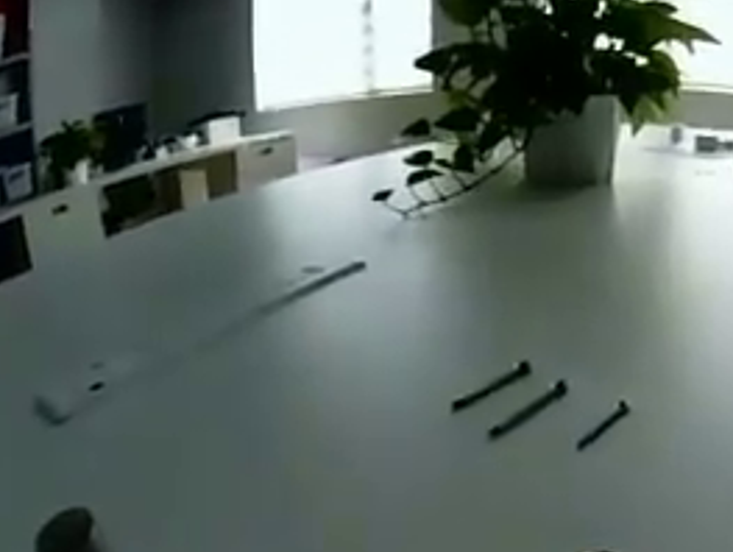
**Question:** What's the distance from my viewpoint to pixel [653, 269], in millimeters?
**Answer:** 421 millimeters

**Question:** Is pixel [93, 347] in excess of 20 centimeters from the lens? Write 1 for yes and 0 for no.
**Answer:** 1

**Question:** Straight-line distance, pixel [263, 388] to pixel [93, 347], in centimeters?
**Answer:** 20.6 centimeters

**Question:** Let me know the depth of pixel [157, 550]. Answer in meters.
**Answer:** 0.209 meters

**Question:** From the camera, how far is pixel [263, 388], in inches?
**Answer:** 12.8 inches

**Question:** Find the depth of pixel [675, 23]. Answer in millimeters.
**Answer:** 651 millimeters

